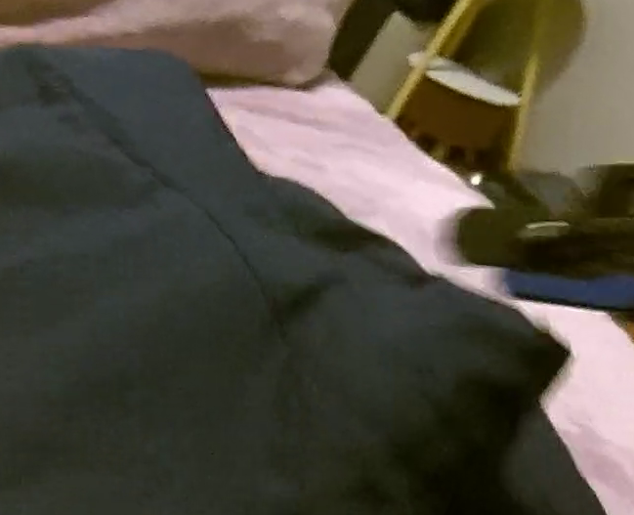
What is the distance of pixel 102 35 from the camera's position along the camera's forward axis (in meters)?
0.694

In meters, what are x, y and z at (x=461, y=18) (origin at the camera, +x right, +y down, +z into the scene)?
(0.415, -0.754, 2.180)

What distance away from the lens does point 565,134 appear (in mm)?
2308

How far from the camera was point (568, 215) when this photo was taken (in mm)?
165

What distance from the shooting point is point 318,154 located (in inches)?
27.03

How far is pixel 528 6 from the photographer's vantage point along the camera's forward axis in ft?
7.626

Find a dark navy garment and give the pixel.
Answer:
[127,312]

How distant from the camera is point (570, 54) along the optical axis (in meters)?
2.278

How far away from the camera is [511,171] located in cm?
243.7

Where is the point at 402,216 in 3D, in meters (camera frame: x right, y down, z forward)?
(0.072, -0.035, 0.627)

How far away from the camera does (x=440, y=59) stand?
233.6 centimetres
